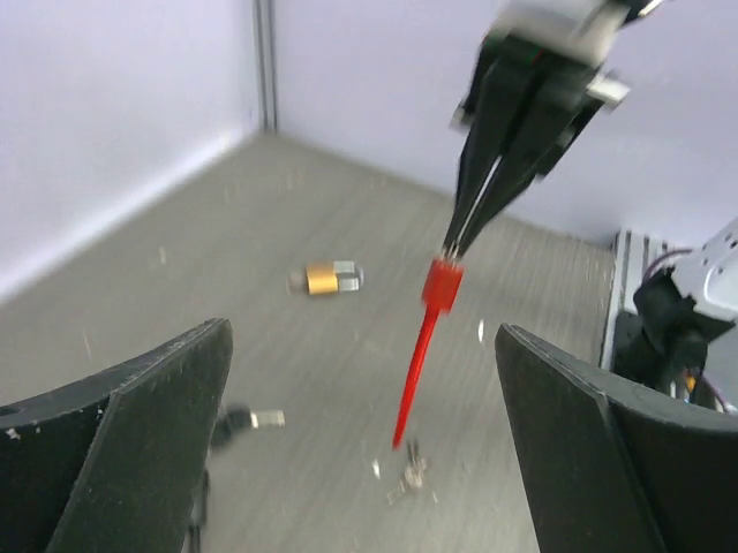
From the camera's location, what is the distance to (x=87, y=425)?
0.073 metres

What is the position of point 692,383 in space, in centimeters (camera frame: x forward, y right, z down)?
(53.8, 38.9, 12.6)

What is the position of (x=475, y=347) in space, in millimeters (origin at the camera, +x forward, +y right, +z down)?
(578, 136, 88)

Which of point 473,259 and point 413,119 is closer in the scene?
point 473,259

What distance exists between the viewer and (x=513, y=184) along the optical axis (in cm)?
26.7

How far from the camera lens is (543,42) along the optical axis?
9.11 inches

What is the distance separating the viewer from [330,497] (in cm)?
43.4

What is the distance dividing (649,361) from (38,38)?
80.5 cm

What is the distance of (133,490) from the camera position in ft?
0.287

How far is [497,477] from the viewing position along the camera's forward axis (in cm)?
46.3

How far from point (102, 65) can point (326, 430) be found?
55.0 cm

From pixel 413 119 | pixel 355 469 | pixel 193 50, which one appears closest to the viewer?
pixel 355 469

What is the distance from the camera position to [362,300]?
61.5cm

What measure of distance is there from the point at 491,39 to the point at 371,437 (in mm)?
386

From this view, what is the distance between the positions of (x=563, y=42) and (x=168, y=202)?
650 mm

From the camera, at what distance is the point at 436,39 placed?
732 millimetres

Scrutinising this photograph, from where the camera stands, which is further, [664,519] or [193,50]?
[193,50]

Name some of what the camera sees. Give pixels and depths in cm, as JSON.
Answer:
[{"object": "red lock", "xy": [438, 285], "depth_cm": 28.6}]
